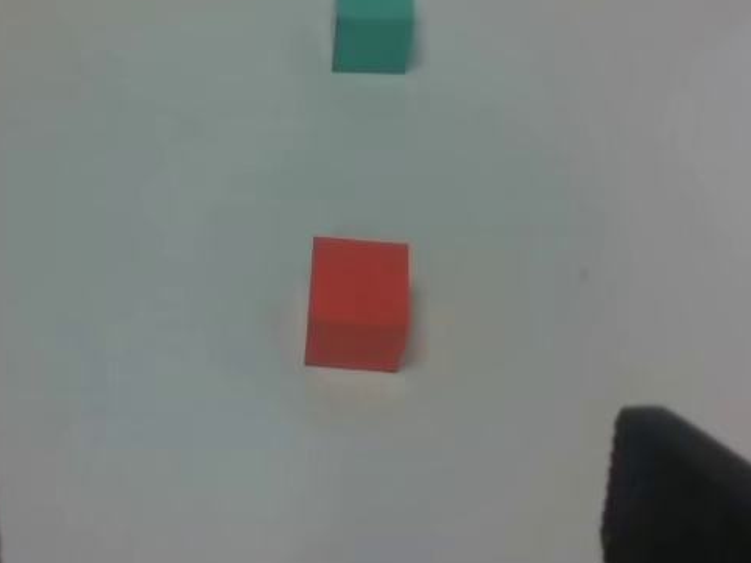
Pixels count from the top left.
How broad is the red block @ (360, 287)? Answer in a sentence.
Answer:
The physical width of the red block @ (360, 287) comes out to 3.9 cm.
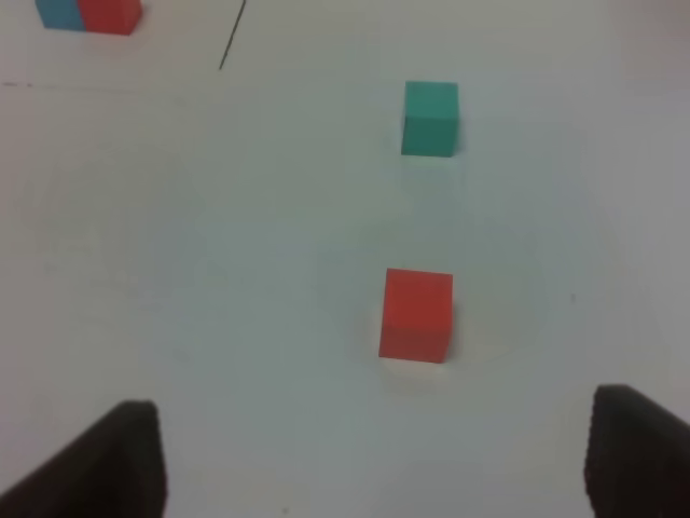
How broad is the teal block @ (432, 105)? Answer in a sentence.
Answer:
The physical width of the teal block @ (432, 105) comes out to 4.0 cm.
